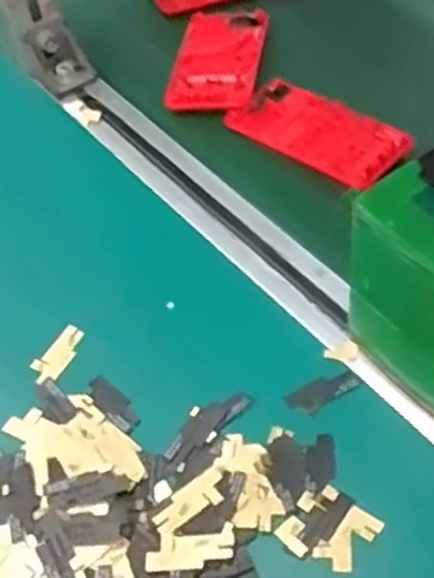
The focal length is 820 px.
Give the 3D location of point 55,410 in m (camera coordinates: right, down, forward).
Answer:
(-0.086, 0.065, 0.445)

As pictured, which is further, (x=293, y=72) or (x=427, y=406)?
(x=293, y=72)

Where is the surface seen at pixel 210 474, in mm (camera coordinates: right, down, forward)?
(-3, 92, 404)

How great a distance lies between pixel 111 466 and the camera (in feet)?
1.34

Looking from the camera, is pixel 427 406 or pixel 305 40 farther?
pixel 305 40

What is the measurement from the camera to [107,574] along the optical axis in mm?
380

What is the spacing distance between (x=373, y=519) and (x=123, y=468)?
125mm

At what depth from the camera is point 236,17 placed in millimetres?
646

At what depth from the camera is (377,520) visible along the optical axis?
0.39 metres

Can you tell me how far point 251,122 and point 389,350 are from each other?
22.3cm

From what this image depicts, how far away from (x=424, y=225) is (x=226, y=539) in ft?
0.56

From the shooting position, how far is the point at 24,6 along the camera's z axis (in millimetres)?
598

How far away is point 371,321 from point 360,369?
0.119ft

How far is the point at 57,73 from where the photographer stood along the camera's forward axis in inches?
24.19

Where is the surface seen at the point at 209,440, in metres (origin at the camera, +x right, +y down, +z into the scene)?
(-0.004, 0.078, 0.421)

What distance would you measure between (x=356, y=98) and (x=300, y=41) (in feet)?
0.23

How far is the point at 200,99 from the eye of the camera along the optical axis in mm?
587

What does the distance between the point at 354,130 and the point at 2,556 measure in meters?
0.35

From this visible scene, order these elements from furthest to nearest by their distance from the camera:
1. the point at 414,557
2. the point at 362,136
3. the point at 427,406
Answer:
1. the point at 362,136
2. the point at 427,406
3. the point at 414,557

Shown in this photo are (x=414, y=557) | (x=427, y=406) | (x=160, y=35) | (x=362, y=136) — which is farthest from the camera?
(x=160, y=35)

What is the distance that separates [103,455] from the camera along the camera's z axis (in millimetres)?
416

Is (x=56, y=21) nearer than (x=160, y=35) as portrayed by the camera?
Yes

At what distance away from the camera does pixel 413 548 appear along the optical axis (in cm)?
37.5
